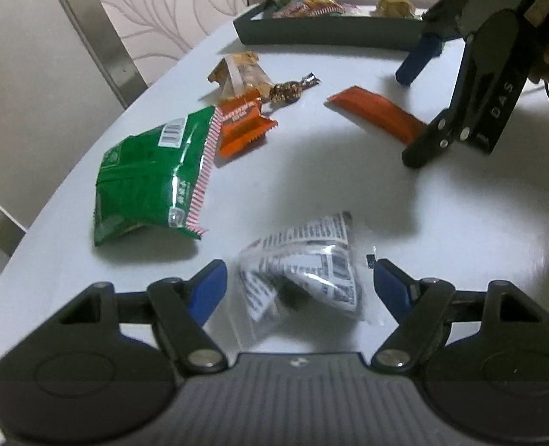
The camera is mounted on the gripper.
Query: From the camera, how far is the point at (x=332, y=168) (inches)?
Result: 9.2in.
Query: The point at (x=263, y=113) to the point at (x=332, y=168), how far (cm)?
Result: About 11.0cm.
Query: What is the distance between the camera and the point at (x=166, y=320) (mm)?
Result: I'd estimate 78mm.
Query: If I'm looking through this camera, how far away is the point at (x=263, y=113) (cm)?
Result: Estimated at 30.1cm.
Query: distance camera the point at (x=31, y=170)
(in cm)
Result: Looks like 37.5cm.
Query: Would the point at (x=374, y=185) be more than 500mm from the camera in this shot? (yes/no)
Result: No
